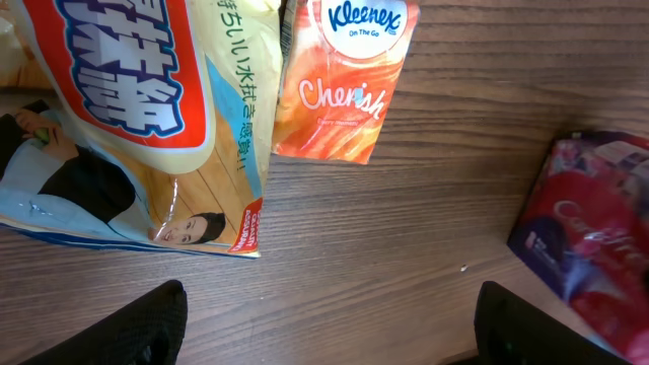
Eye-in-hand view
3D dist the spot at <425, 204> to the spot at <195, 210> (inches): 6.8
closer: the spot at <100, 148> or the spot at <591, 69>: spot at <100, 148>
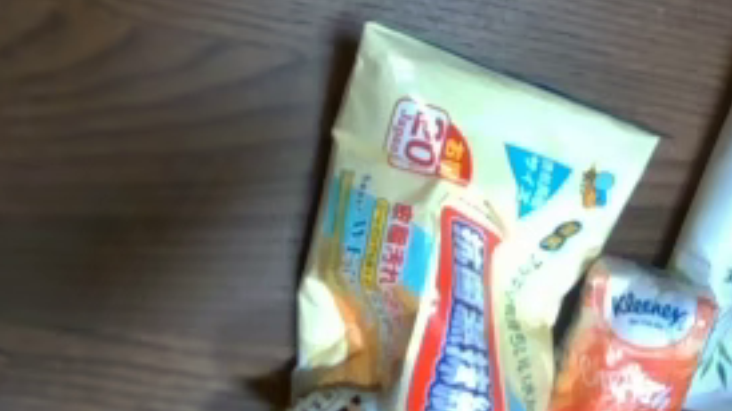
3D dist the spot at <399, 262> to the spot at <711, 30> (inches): 7.0
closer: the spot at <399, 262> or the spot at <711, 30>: spot at <399, 262>
